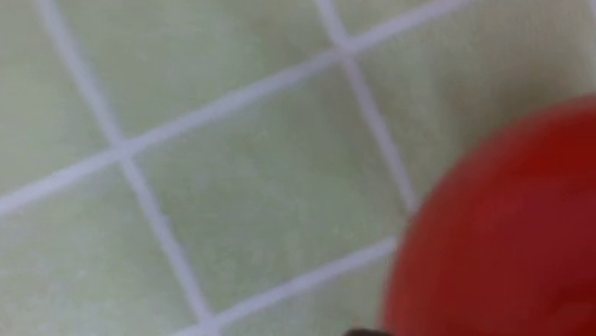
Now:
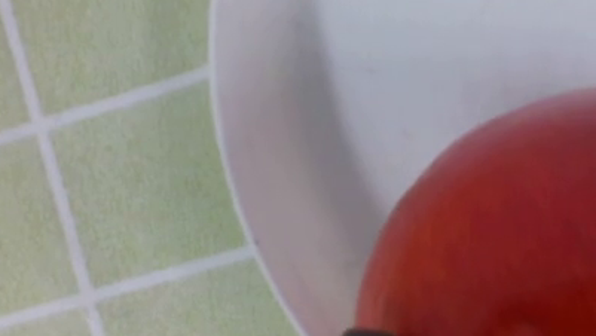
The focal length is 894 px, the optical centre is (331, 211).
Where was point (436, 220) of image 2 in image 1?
moved
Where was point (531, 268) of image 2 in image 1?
moved
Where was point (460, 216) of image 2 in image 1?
moved
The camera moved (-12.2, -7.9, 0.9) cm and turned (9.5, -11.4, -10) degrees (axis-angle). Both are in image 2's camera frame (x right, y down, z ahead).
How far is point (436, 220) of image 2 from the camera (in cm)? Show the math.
Same point in image 1: it moved, so can't triangulate
Estimated depth ≈ 10.7 cm
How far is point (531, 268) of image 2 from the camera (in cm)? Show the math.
Same point in image 1: it moved, so can't triangulate
Estimated depth ≈ 9.7 cm
